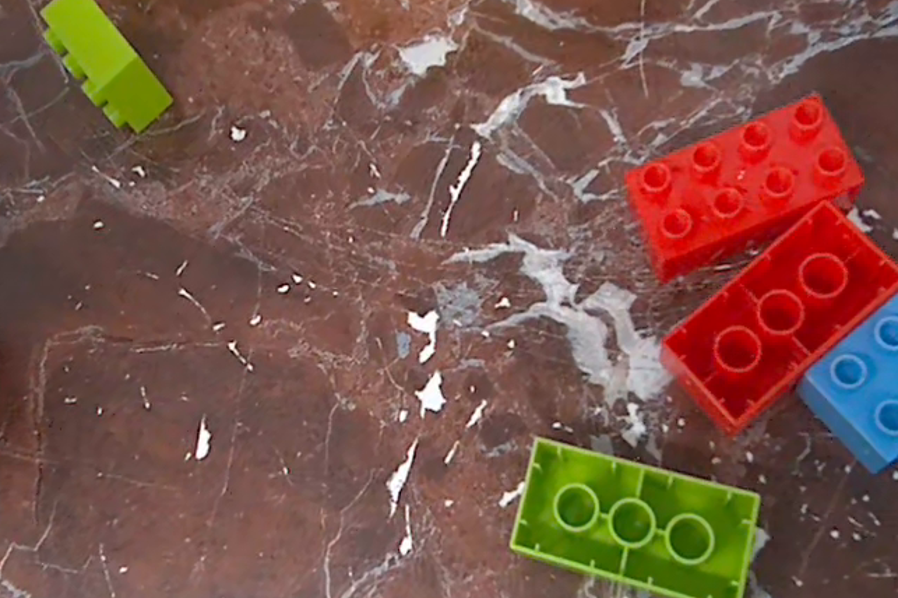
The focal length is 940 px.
Sweeping upward from the bottom border of the picture, would the red lego seen at x=728, y=192 be reached after the green brick seen at x=634, y=523?
Yes.

Which thirds line would the red lego seen at x=728, y=192 have to cross the centre of the frame to reach: right or left?
Left.

